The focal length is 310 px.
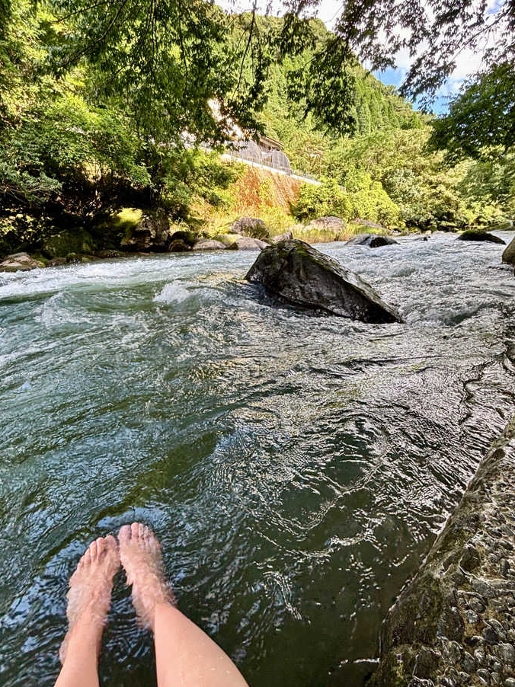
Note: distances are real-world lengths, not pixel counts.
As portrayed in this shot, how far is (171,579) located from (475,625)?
0.93m

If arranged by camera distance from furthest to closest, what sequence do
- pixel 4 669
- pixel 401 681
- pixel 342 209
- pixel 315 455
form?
1. pixel 342 209
2. pixel 315 455
3. pixel 4 669
4. pixel 401 681

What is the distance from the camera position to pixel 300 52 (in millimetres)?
4143

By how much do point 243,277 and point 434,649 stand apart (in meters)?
5.67

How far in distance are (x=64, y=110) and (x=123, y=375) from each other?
32.4 feet

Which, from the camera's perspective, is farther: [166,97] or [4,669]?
[166,97]

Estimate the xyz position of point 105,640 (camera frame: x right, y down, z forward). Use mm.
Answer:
(-482, 944, 963)

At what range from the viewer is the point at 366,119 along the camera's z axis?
47.5 m

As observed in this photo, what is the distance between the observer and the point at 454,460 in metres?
1.56

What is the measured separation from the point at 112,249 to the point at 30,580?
1207 cm

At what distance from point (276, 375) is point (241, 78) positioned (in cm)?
415

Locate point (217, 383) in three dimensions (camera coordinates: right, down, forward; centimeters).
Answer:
(-31, 31, 237)

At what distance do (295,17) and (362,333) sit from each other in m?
3.88

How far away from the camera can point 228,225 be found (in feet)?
56.3

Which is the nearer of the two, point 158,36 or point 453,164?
point 158,36

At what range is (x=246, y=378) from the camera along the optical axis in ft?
8.00

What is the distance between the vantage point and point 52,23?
322cm

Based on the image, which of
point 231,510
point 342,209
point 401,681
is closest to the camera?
point 401,681

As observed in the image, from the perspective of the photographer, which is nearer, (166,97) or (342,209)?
(166,97)

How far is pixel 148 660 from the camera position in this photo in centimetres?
93

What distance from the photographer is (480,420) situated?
5.95ft

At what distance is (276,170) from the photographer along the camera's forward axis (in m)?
24.0

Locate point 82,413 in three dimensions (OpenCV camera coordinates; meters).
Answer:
(-1.13, 0.46, 2.01)
